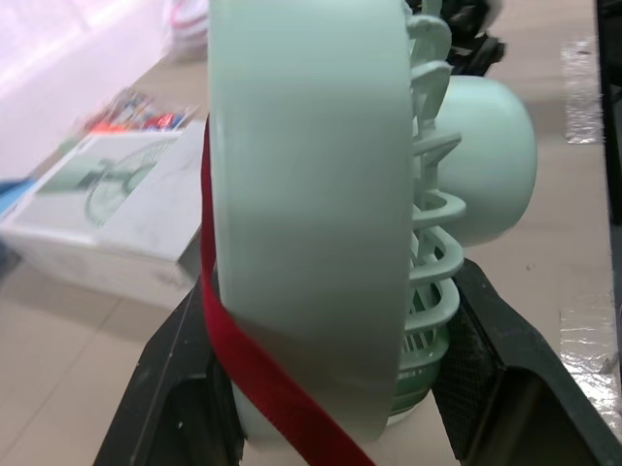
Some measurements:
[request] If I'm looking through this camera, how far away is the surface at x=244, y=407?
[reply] roughly 64 mm
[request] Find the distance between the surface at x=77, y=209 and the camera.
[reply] roughly 338 mm
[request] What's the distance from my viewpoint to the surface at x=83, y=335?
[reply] roughly 340 mm
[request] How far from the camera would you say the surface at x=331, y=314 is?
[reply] roughly 58 mm
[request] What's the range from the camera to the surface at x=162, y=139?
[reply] roughly 381 mm
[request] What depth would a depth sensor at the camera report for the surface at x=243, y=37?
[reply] roughly 60 mm
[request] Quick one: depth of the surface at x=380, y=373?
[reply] roughly 61 mm
